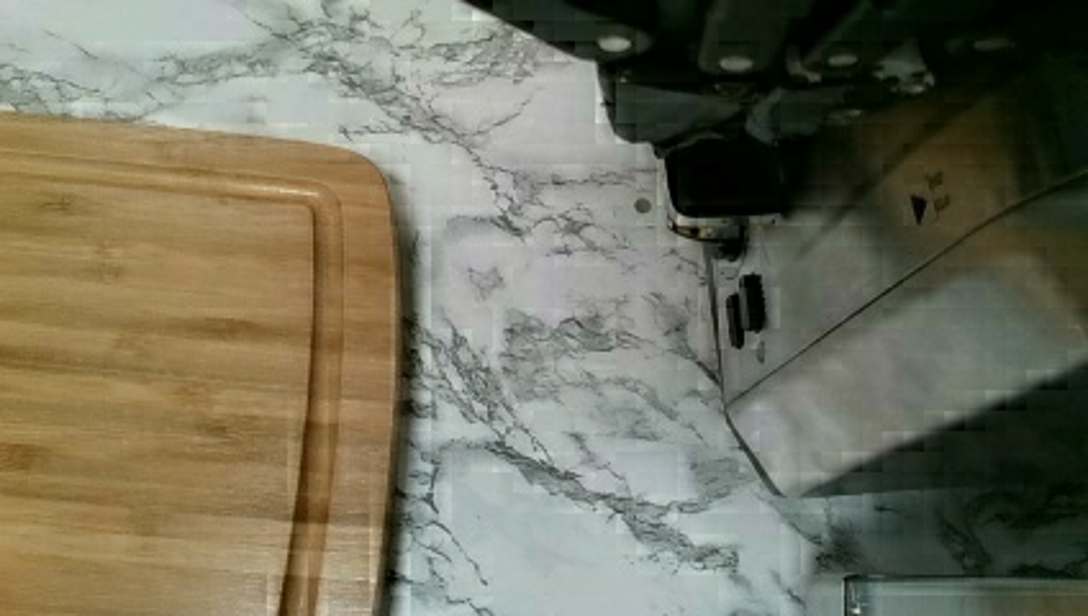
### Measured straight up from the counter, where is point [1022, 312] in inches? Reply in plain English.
Its height is 5.8 inches.

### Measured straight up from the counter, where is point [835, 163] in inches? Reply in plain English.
Its height is 4.6 inches.

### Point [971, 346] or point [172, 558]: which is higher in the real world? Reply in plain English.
It's point [971, 346].

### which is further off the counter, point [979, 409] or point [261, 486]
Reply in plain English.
It's point [979, 409].

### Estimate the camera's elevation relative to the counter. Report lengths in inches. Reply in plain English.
It's 10.2 inches up.

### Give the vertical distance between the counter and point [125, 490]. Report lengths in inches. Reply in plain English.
It's 0.8 inches up.

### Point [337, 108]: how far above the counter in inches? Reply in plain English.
It's 0.0 inches up.

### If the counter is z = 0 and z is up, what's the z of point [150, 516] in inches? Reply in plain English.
Its height is 0.8 inches.

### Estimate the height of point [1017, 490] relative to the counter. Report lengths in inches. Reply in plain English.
It's 0.0 inches up.

